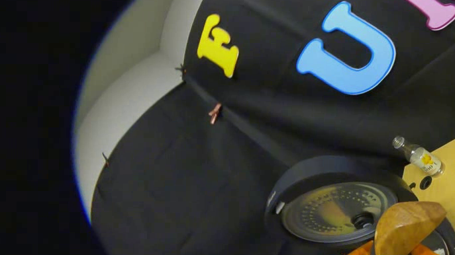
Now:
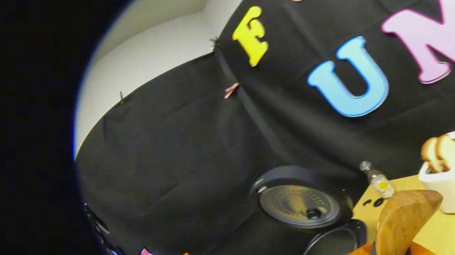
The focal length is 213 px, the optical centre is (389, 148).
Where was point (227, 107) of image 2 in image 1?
[217, 132]
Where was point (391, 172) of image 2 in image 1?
[430, 142]
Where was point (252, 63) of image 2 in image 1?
[228, 74]
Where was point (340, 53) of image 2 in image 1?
[326, 26]
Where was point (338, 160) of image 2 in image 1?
[361, 150]
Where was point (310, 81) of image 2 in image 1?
[301, 68]
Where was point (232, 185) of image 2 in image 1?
[251, 216]
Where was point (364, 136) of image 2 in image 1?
[383, 111]
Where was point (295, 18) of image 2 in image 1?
[261, 9]
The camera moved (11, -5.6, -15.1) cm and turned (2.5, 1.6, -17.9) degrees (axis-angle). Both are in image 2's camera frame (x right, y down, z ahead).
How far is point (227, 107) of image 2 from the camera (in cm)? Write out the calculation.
Match in image 1: (217, 132)
Lens distortion: too large to triangulate
Depth ≈ 91.1 cm
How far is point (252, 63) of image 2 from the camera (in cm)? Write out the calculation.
Match in image 1: (228, 74)
Lens distortion: too large to triangulate
Depth ≈ 80.1 cm
